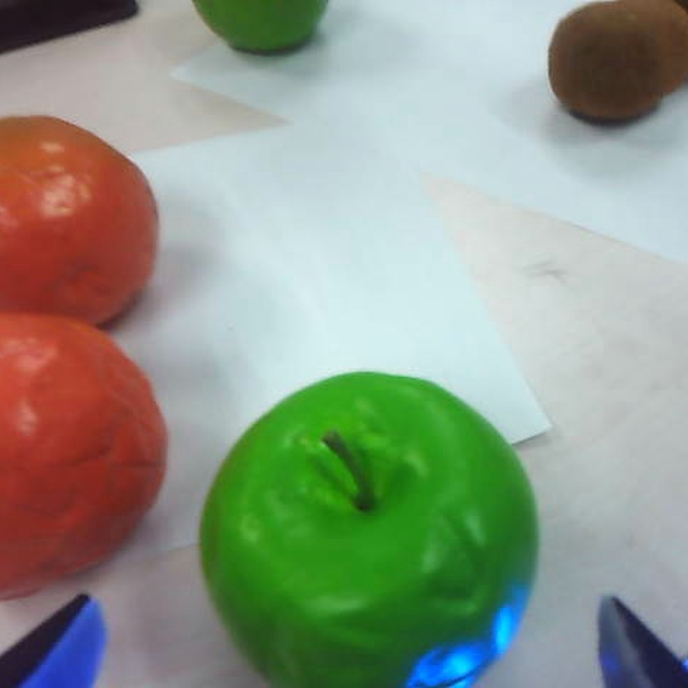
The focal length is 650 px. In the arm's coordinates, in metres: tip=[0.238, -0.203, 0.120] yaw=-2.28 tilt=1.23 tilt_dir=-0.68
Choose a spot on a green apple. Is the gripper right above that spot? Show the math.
Green apple: pixel (370, 523)
Where the gripper would land: (373, 677)
Gap right in the image ~ -0.001 m
Gap up in the image ~ 0.029 m
Image right, in the arm's axes = (cos(yaw), sin(yaw)) = (cos(-2.28), sin(-2.28)) = (-0.651, -0.759)
Image up, in the arm's axes = (-sin(yaw), cos(yaw)) = (0.759, -0.651)
Move = gap right * image right + gap up * image up = -0.001 * (-0.651, -0.759) + 0.029 * (0.759, -0.651) = (0.023, -0.018) m
Goal = tip + move = (0.238, -0.203) + (0.023, -0.018) = (0.261, -0.221) m
Distance to move = sqrt(0.023**2 + (-0.018)**2) = 0.029 m
Lined up (within 0.02 m)? 0.029 >= 0.02, so no
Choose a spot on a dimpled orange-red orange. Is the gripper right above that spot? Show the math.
Dimpled orange-red orange: pixel (55, 437)
Where the gripper would land: (373, 677)
Gap right in the image ~ -0.077 m
Gap up in the image ~ 0.050 m
Image right, in the arm's axes = (cos(yaw), sin(yaw)) = (cos(-2.28), sin(-2.28)) = (-0.651, -0.759)
Image up, in the arm's axes = (-sin(yaw), cos(yaw)) = (0.759, -0.651)
Move = gap right * image right + gap up * image up = -0.077 * (-0.651, -0.759) + 0.050 * (0.759, -0.651) = (0.088, 0.026) m
Goal = tip + move = (0.238, -0.203) + (0.088, 0.026) = (0.326, -0.177) m
Distance to move = sqrt(0.088**2 + 0.026**2) = 0.092 m
Lined up (within 0.02 m)? 0.092 >= 0.02, so no
